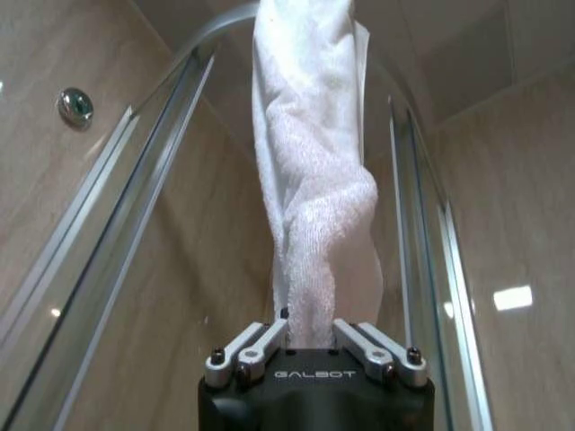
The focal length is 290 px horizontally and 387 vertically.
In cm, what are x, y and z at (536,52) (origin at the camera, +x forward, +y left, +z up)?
(107.0, -90.7, 46.1)

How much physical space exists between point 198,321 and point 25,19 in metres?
0.882

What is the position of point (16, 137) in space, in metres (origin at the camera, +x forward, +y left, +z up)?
(0.776, 0.732, 0.164)

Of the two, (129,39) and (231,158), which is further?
(231,158)

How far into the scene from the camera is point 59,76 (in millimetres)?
892

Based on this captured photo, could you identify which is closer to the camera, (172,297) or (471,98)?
(172,297)

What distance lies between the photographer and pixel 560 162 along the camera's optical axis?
941 millimetres

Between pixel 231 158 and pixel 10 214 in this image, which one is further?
pixel 231 158

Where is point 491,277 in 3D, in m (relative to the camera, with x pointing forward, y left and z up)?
(0.913, -0.635, -0.135)

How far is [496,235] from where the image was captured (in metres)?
0.961

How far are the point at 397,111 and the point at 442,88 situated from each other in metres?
0.477

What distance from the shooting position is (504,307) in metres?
0.857

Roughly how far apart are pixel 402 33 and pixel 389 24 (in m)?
0.060

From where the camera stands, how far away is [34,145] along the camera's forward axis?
0.804 meters

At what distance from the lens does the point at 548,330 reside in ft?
2.530

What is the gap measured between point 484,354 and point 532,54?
2.815ft

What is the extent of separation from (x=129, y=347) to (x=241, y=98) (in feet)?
2.919

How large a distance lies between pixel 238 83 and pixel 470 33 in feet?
3.027

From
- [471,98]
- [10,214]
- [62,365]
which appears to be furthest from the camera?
[471,98]

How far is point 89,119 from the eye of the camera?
930mm

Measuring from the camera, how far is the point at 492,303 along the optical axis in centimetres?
87.9

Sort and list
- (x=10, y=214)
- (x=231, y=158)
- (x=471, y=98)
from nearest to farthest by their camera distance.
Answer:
(x=10, y=214) → (x=471, y=98) → (x=231, y=158)

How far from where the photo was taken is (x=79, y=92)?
0.906 m
